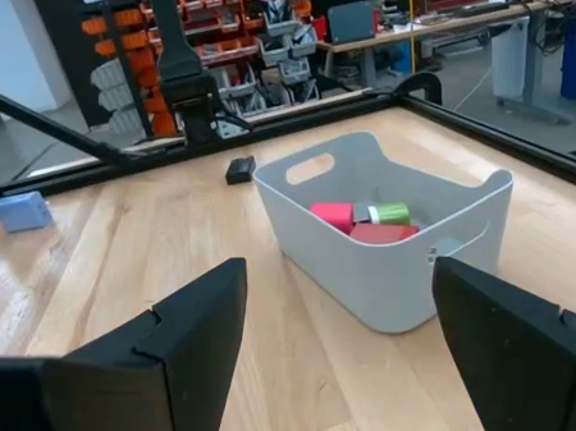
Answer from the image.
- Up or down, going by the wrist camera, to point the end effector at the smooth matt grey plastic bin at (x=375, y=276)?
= down
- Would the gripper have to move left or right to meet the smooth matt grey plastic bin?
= right
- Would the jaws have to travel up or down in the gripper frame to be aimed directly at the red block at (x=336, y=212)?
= down
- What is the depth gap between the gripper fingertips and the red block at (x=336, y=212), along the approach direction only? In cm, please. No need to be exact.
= 27
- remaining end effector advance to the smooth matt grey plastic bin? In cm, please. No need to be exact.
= 13
